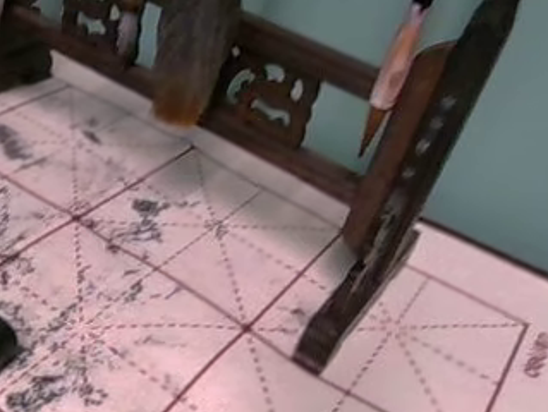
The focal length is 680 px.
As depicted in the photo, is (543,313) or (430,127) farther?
(543,313)

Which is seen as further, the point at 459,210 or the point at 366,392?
the point at 459,210

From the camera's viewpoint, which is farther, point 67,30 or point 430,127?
point 67,30

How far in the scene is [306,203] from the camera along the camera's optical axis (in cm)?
38.1

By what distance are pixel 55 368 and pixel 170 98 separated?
0.402 ft

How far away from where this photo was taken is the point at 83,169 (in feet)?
1.162

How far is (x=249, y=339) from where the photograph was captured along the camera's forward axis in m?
0.284

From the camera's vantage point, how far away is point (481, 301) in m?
0.346

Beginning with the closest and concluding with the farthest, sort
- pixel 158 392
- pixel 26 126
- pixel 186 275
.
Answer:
1. pixel 158 392
2. pixel 186 275
3. pixel 26 126

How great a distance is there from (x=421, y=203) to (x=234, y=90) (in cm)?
9.8

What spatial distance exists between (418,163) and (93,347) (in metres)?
0.141

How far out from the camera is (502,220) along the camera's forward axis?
38.6cm

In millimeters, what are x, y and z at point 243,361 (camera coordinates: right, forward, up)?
(-13, 273, -63)

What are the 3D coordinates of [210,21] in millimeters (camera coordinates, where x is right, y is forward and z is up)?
(-25, 267, 71)

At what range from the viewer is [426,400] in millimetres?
282

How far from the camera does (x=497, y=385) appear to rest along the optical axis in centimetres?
30.0

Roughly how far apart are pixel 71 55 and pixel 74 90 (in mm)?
83

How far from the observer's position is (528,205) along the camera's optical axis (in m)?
0.377

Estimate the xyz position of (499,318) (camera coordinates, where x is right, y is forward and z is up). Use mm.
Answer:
(106, 339, -55)

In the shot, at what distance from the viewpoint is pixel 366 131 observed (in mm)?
271

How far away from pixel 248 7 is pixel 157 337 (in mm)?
220

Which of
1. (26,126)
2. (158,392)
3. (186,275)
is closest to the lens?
(158,392)

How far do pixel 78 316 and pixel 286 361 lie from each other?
88 mm
